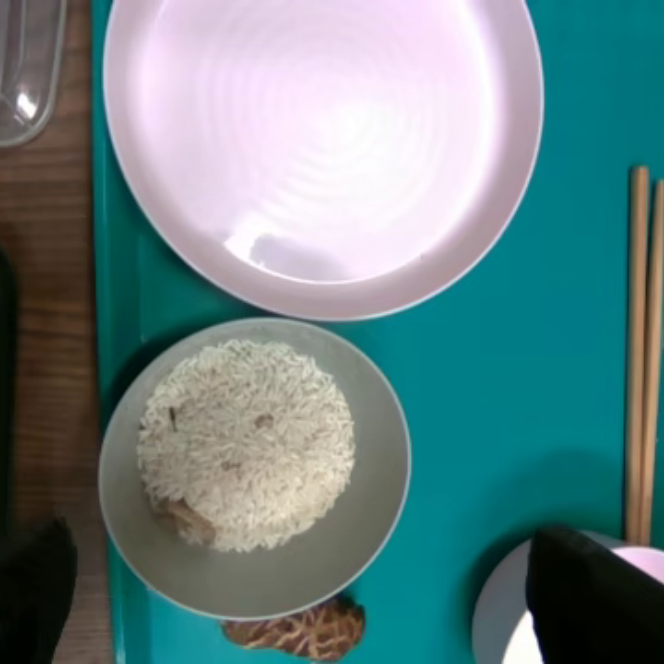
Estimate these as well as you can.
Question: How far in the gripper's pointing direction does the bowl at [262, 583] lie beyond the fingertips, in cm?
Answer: ~11.2 cm.

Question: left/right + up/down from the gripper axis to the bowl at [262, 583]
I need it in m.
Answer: 0.017 m left, 0.136 m down.

